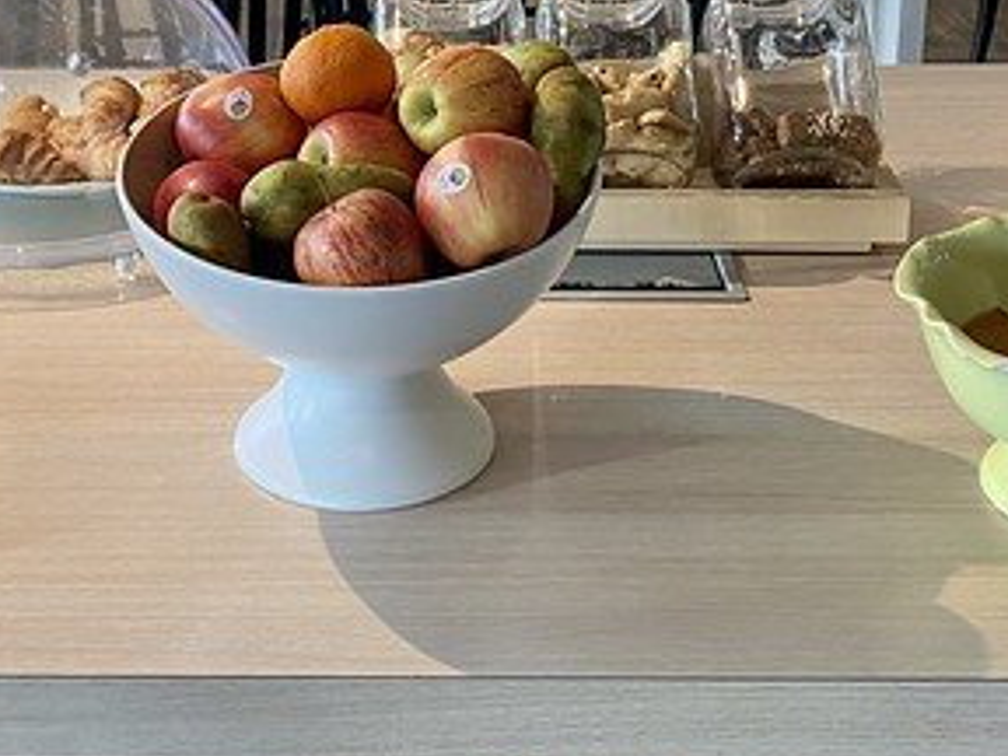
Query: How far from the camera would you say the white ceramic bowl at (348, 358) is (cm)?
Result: 119.1cm
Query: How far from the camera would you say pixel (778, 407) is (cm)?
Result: 134.1cm
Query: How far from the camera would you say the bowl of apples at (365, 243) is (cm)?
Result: 115.7cm
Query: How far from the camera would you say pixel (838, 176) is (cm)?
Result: 153.9cm
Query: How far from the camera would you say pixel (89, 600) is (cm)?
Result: 118.3cm
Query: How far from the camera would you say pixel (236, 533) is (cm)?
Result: 122.9cm
